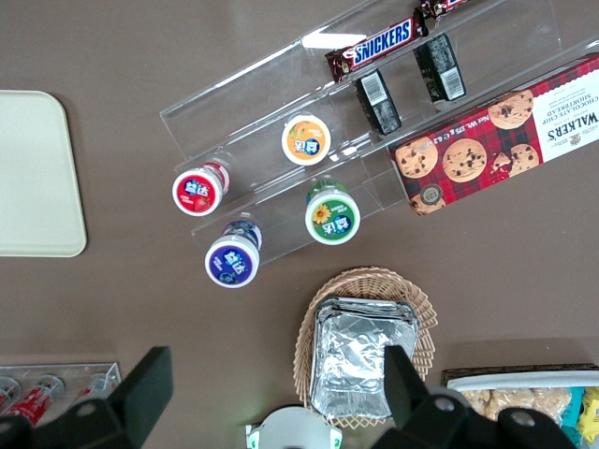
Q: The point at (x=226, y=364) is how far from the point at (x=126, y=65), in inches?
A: 20.3 in
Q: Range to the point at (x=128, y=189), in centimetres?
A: 58.3 cm
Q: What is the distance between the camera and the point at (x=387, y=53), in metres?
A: 0.419 m
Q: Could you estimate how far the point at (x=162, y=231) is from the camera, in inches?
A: 23.7 in
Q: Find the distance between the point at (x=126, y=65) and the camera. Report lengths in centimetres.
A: 53.0 cm
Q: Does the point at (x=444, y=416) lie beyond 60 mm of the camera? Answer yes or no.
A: yes
